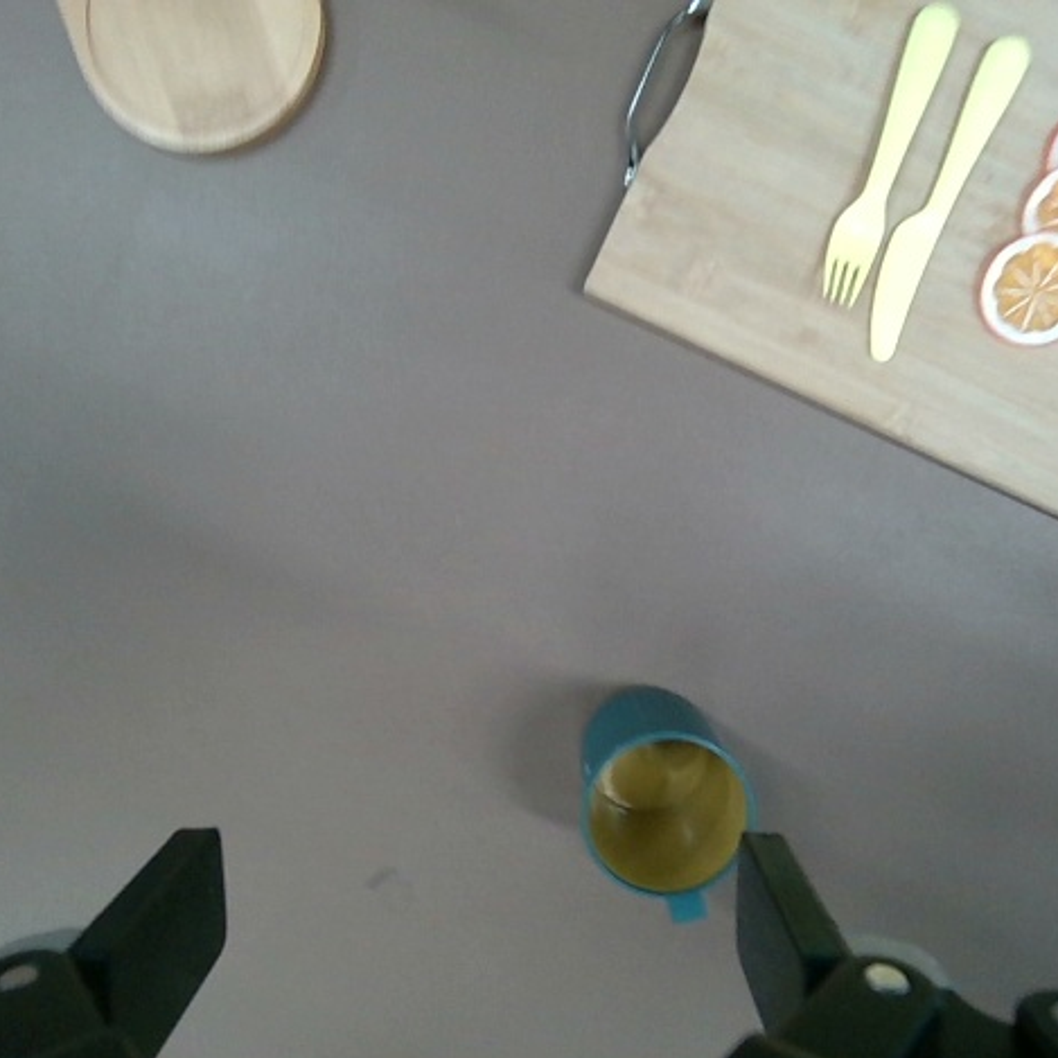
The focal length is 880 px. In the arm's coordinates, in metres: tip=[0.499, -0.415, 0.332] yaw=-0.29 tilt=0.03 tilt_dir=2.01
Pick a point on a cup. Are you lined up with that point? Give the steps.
Cup: pixel (666, 790)
Spot straight below the gripper: (529, 619)
Offset right in the picture ≈ 0.075 m
Offset up in the picture ≈ -0.094 m
Picture right, in the arm's axes = (cos(yaw), sin(yaw)) = (cos(-0.29), sin(-0.29)) = (0.958, -0.286)
Picture up, in the arm's axes = (-sin(yaw), cos(yaw)) = (0.286, 0.958)
Move = offset right × picture right + offset up × picture up = 0.075 × (0.958, -0.286) + (-0.094) × (0.286, 0.958) = (0.045, -0.112) m
Goal = tip + move = (0.499, -0.415) + (0.045, -0.112) = (0.544, -0.527) m
Distance to move = √(0.045² + (-0.112)²) = 0.121 m
Lined up (within 0.02 m)? 0.121 ≥ 0.02, so no
